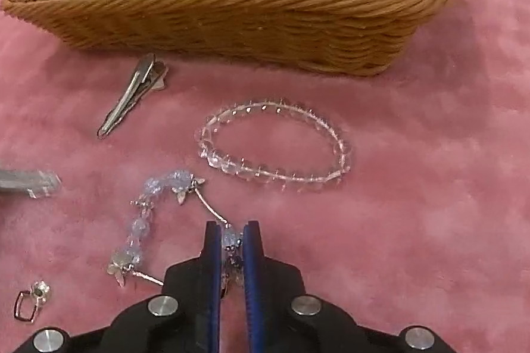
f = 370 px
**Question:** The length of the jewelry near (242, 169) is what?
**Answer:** around 3 inches

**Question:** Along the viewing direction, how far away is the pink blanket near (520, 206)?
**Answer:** around 5 inches

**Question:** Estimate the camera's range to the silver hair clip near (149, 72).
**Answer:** around 8 inches

